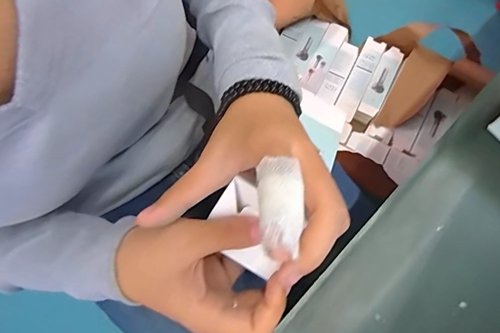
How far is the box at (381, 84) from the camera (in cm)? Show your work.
Edge pixels: (397, 48), (363, 122)
Physical size ≈ 23.4 cm
Size in the image = √((397 − 363)² + (122 − 48)²) = 81 px
Focal length ≈ 380 px
Depth = focal length × physical size / size in the image = 380 × 23.4 / 81 = 109.8 cm
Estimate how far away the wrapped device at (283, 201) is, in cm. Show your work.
Edge pixels: (287, 156), (292, 258)
Physical size ≈ 4.4 cm
Size in the image = √((292 − 287)² + (258 − 156)²) = 102 px
Depth = focal length × physical size / size in the image = 380 × 4.4 / 102 = 16.4 cm
